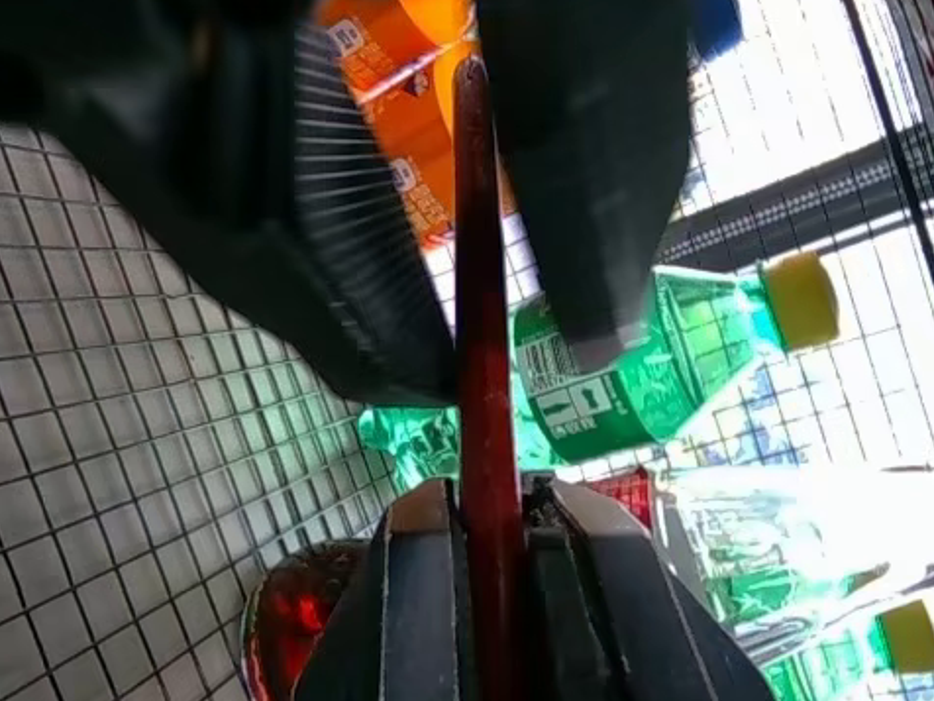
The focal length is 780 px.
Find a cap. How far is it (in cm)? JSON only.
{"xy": [797, 281], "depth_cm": 22.8}
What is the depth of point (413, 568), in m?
0.074
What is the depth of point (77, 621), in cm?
15.9
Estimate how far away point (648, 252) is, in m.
0.067
